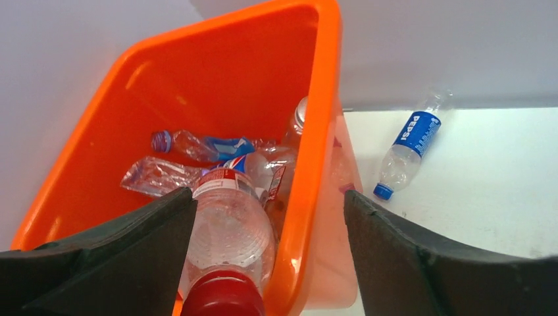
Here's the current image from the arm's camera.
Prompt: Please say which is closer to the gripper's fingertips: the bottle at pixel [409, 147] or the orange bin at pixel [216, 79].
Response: The orange bin

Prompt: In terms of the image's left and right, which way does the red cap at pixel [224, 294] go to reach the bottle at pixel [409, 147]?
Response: Right

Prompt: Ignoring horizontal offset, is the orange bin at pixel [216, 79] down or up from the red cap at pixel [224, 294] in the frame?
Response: Up

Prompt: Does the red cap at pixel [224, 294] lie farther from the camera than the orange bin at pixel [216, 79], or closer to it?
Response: Closer

